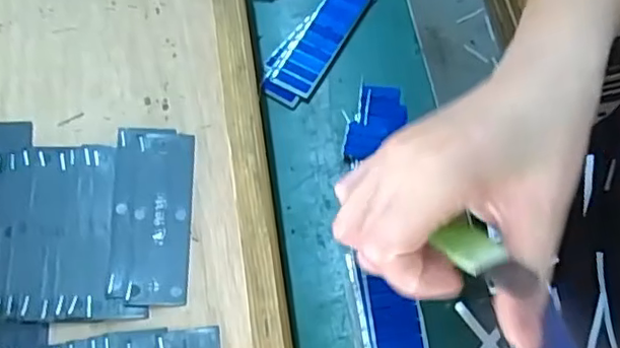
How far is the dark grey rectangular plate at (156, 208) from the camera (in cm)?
31.7
